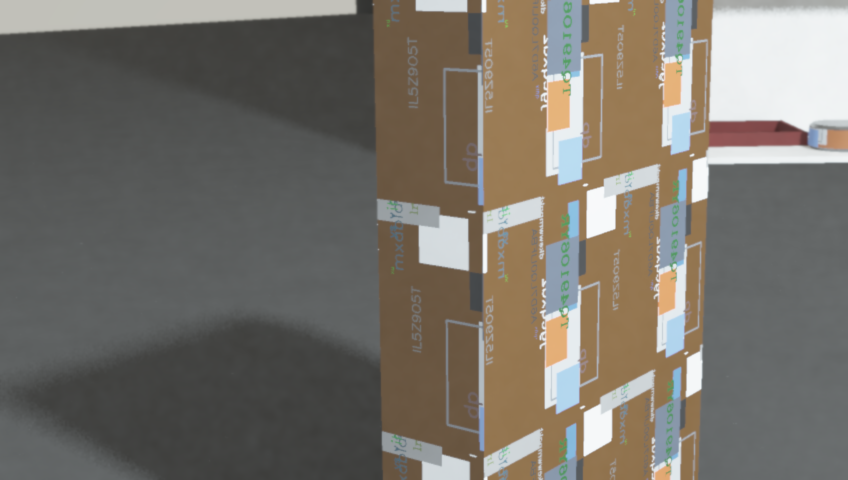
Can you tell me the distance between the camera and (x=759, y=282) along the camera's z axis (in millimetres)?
1167

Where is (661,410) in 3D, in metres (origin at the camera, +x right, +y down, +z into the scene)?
(0.117, 0.084, 0.669)

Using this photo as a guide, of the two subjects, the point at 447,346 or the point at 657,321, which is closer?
the point at 447,346

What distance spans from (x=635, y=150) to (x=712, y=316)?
1.561 feet

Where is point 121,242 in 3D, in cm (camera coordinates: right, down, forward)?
(-30.3, 0.3, 135.9)

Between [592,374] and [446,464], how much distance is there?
0.292 feet

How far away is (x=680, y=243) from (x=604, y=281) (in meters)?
0.073

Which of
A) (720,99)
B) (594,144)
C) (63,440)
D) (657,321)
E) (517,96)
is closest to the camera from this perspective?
(517,96)

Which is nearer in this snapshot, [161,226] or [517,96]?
[517,96]

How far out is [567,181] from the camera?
572mm

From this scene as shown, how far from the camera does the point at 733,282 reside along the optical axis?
3.831 feet

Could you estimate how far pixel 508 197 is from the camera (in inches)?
21.17

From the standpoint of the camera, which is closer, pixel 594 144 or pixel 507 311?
pixel 507 311

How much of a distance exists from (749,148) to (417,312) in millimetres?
1402

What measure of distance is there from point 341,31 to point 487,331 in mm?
4254

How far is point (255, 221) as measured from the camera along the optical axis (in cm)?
145.5

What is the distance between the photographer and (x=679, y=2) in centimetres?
63.3

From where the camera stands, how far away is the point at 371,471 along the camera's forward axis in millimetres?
758

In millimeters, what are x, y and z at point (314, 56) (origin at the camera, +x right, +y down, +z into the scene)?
(-294, -493, 3646)

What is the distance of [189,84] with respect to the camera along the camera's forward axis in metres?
2.936

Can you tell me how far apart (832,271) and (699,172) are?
1.904 feet

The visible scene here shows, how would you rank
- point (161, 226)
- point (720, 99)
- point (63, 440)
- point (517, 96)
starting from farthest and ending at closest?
1. point (720, 99)
2. point (161, 226)
3. point (63, 440)
4. point (517, 96)

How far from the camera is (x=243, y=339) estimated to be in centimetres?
101.7
